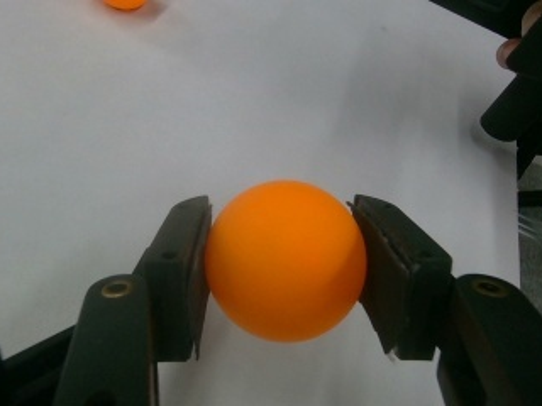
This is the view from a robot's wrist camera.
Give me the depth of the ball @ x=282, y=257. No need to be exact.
7cm

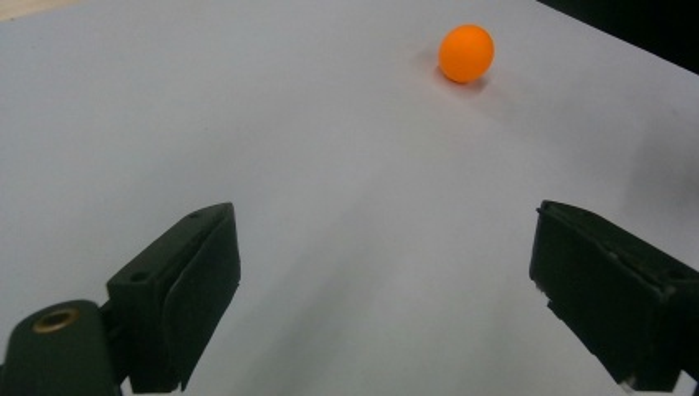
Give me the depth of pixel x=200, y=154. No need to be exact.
20cm

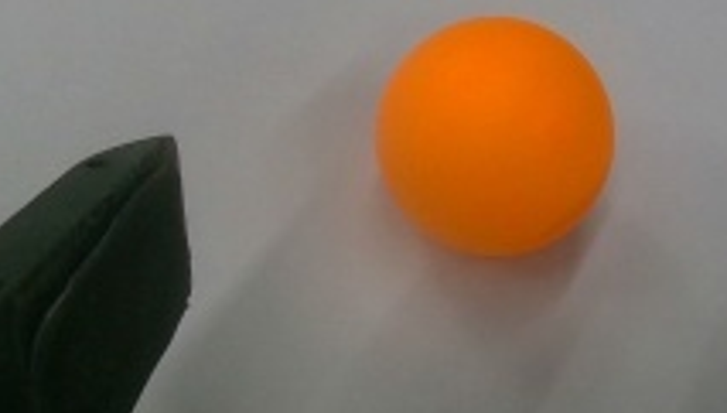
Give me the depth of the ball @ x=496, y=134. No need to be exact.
11cm

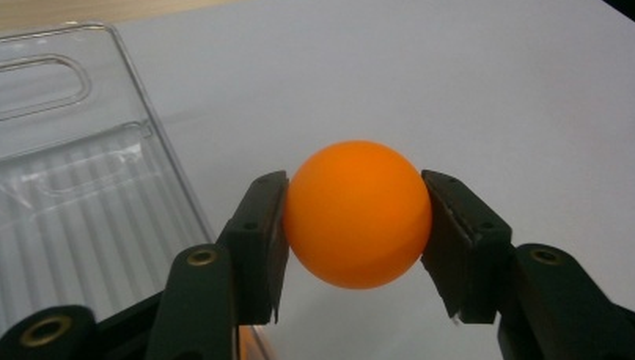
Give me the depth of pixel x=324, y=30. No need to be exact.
31cm

